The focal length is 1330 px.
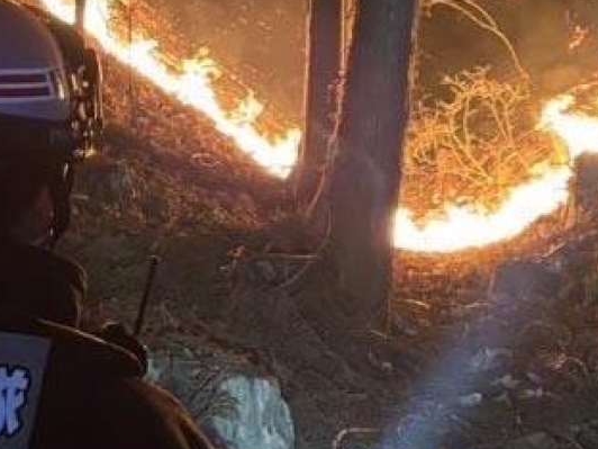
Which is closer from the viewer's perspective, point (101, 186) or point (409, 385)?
point (409, 385)

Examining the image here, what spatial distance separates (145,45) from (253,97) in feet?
5.04

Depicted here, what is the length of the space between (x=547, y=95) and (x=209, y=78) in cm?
506

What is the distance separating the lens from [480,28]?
27206 mm

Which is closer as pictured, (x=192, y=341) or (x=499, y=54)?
(x=192, y=341)

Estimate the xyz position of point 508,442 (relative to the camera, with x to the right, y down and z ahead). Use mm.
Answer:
(1209, 1259, 7789)

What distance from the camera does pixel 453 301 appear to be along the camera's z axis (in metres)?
10.9

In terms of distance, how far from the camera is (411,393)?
8717 millimetres

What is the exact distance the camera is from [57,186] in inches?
98.8

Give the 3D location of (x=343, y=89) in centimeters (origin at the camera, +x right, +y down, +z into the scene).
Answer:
(34, -102, 1007)

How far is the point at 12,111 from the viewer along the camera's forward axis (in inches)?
95.2

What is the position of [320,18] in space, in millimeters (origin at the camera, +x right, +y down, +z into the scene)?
(203, -1911, 12287)

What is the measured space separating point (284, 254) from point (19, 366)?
7898 mm

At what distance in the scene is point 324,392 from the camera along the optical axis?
8.28 metres

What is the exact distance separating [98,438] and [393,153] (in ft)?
26.3

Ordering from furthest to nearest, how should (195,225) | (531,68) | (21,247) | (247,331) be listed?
(531,68) → (195,225) → (247,331) → (21,247)

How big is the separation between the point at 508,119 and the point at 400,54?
6.68 m

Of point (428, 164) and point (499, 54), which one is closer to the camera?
point (428, 164)

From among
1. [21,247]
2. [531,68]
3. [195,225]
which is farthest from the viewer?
[531,68]

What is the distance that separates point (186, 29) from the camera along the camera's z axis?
23157 mm

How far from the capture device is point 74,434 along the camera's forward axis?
2.03 meters

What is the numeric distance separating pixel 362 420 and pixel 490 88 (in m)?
7.11

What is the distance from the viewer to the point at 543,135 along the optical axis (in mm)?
14241
